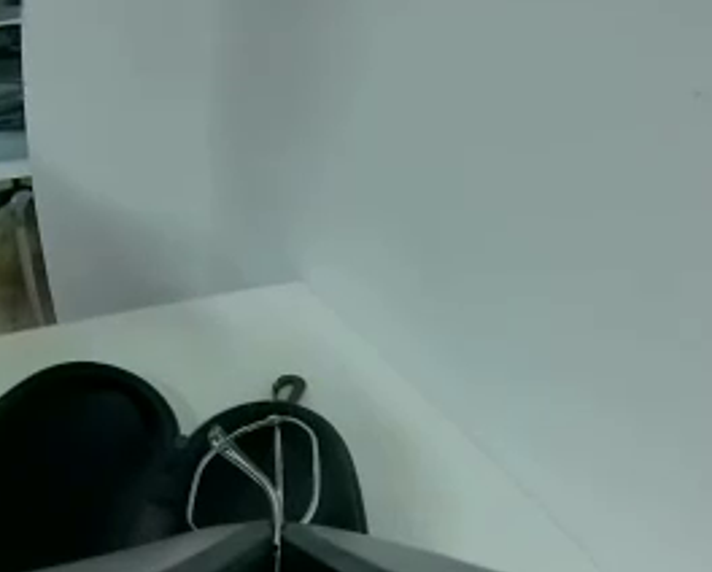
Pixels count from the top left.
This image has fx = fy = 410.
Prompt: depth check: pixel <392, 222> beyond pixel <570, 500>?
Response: yes

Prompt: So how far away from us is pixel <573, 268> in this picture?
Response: 17.6 centimeters

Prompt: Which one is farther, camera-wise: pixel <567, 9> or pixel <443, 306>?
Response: pixel <443, 306>

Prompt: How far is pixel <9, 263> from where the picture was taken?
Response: 150.9 centimeters

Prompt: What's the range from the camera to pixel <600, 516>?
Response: 17.3 centimeters

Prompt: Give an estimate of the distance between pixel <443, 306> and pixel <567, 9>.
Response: 15.8 centimeters

